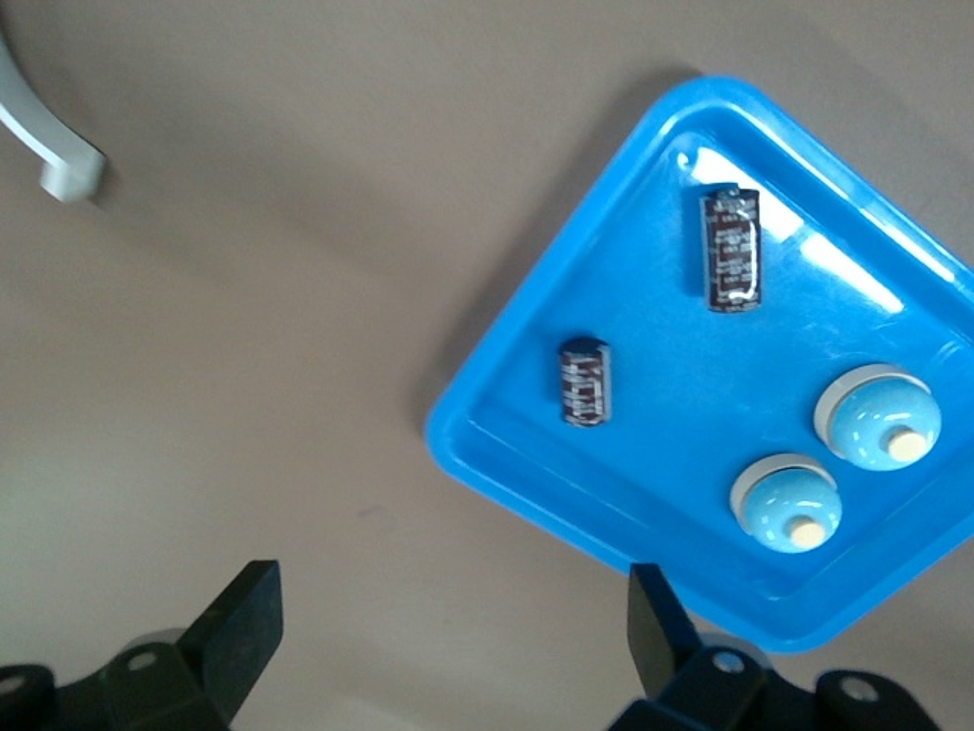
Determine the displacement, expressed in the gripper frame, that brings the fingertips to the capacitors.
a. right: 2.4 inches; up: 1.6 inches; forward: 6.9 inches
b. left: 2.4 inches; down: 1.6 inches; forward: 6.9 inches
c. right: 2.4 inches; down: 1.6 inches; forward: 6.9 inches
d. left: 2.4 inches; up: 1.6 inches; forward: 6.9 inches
a
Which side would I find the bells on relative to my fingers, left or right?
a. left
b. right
b
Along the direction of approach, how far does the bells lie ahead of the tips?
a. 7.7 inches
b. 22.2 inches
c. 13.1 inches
a
